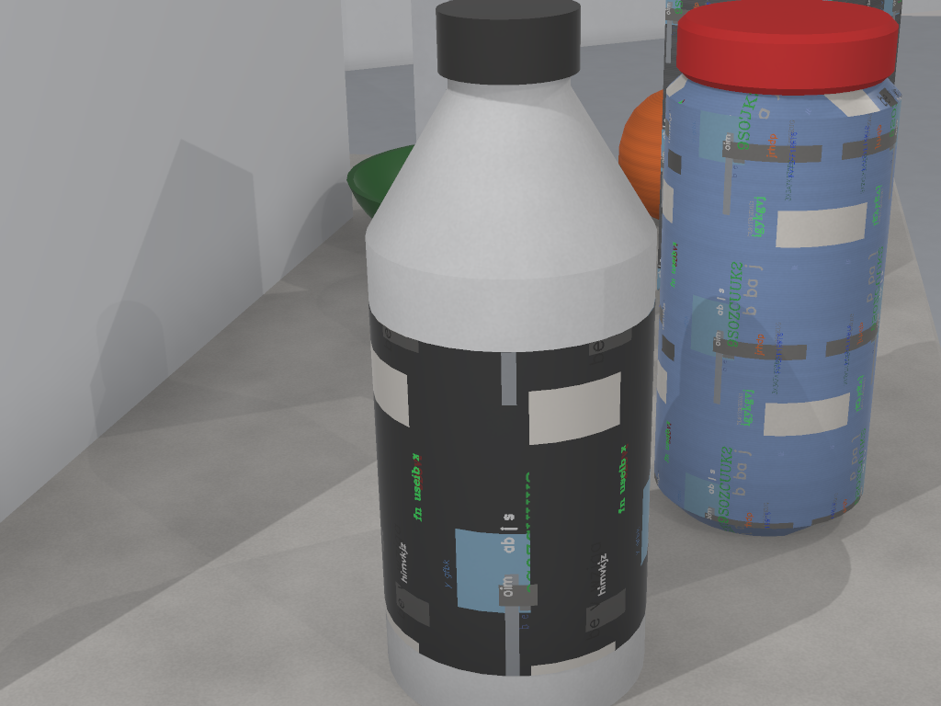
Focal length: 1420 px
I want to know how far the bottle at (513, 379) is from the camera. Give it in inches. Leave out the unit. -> 11.5
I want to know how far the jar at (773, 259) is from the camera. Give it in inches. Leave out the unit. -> 14.4
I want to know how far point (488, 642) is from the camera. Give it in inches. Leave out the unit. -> 12.5
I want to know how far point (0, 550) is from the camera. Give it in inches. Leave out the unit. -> 16.0
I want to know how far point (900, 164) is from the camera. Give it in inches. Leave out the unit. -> 122.5
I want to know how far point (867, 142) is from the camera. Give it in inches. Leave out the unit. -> 14.1
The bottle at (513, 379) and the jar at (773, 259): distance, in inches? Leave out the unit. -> 4.1
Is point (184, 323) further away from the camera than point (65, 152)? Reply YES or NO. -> YES
